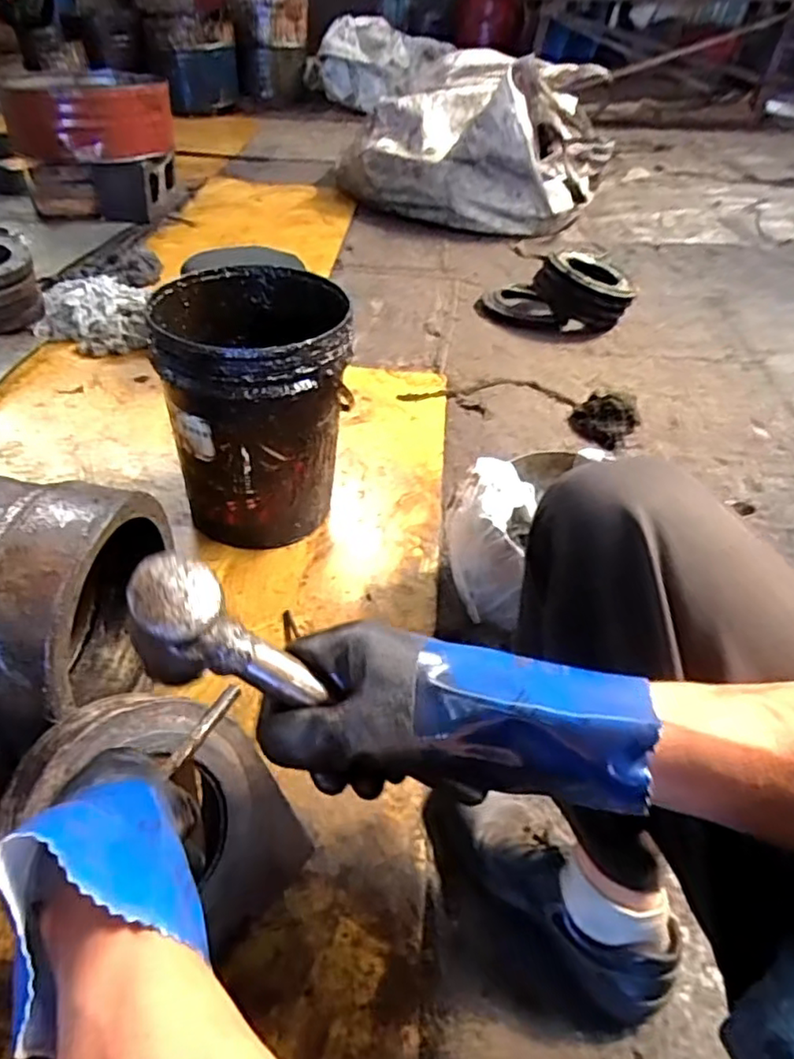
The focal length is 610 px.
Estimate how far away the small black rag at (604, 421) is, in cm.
132.4
